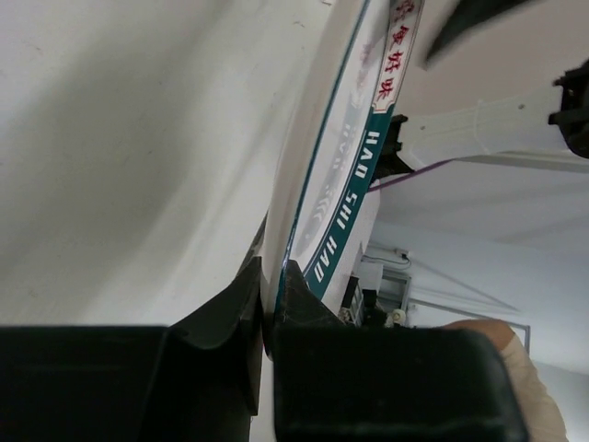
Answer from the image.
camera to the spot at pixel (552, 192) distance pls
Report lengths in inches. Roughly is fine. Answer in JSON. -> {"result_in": 38}
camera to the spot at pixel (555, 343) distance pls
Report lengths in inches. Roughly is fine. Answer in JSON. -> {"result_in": 101}
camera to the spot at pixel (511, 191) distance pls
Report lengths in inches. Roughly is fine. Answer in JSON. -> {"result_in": 40}
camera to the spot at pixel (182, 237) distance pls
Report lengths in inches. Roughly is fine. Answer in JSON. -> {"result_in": 13}
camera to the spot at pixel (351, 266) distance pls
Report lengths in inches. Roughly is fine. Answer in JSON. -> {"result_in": 38}
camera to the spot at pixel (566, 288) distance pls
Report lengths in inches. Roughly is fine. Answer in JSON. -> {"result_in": 80}
